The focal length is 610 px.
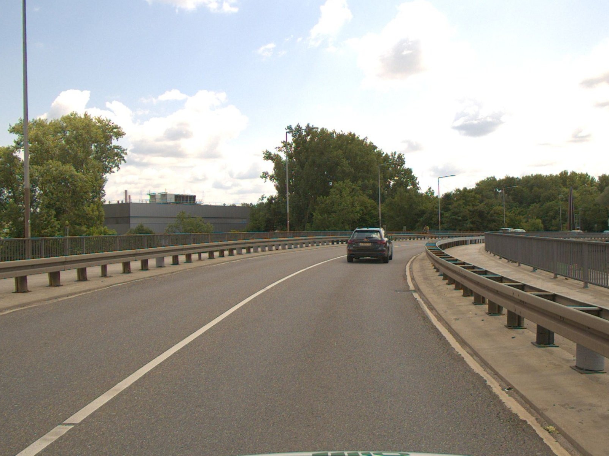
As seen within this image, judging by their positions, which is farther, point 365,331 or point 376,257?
point 376,257

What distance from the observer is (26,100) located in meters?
18.6

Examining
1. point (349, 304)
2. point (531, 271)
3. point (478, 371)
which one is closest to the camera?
point (478, 371)

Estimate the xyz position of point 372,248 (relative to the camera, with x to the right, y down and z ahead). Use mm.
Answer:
(2768, 807, 24897)

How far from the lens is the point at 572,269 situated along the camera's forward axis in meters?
14.4

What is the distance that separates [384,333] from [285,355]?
2.17m

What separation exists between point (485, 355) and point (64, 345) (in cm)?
522

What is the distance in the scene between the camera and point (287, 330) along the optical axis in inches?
362

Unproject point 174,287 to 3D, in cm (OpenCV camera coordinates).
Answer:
(-321, 139, 1528)

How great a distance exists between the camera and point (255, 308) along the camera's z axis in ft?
37.5

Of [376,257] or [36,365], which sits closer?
[36,365]

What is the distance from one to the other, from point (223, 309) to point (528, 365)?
6.17 meters

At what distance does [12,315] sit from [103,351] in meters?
3.65

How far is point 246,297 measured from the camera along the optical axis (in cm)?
1322

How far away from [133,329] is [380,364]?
409 centimetres

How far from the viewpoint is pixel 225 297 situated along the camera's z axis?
43.1 ft

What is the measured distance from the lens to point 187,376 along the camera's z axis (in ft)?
20.8

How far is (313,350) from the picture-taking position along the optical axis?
761 centimetres

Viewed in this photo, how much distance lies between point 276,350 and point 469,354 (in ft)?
7.72

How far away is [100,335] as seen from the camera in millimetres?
8445

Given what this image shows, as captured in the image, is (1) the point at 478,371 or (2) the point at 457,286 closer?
(1) the point at 478,371

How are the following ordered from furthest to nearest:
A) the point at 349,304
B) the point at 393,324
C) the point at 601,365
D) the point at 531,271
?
the point at 531,271 > the point at 349,304 > the point at 393,324 > the point at 601,365

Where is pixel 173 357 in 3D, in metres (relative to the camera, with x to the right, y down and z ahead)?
(-1.52, 1.43, 7.20)
